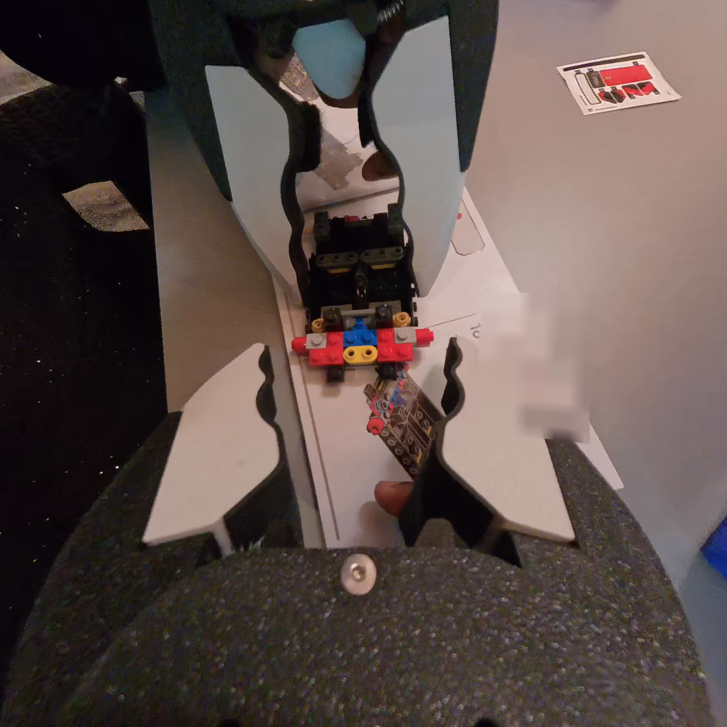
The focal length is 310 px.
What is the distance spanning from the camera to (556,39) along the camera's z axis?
235 mm

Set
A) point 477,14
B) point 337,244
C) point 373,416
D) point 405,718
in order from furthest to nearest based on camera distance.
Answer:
1. point 337,244
2. point 373,416
3. point 477,14
4. point 405,718

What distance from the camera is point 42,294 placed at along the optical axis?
18.8 centimetres

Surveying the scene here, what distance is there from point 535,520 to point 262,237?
0.136 meters

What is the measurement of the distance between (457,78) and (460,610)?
13.7cm

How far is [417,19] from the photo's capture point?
0.292 ft

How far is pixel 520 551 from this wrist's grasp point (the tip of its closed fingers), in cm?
10.3

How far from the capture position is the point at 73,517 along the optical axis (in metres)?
0.162

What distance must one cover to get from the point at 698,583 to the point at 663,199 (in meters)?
0.201

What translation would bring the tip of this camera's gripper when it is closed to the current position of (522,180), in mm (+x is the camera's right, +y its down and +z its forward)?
(101, -106, 48)

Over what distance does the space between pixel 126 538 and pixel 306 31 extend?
153mm

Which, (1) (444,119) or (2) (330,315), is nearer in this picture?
(1) (444,119)

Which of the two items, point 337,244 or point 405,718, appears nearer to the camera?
point 405,718

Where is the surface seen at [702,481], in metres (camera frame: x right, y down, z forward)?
(0.148, 0.051, 0.133)

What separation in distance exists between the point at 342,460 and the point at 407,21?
0.156m

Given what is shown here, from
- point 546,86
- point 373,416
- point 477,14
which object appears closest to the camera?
point 477,14

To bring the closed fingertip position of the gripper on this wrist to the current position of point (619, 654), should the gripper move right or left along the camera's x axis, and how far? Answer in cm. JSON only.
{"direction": "right", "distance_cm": 3.8}

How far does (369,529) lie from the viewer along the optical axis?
0.132 meters

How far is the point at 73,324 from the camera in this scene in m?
0.189

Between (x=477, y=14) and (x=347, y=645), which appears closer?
(x=347, y=645)

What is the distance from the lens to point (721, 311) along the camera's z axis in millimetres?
158

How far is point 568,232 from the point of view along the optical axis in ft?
0.585

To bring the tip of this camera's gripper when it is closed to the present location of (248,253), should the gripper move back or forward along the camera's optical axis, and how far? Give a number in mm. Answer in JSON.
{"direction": "forward", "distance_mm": 40}

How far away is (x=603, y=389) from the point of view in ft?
0.484

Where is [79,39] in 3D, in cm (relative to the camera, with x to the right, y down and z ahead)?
(-18.6, -21.2, 19.9)

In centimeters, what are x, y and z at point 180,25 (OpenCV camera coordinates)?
(-5.6, -10.3, 9.3)

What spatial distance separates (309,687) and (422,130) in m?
0.141
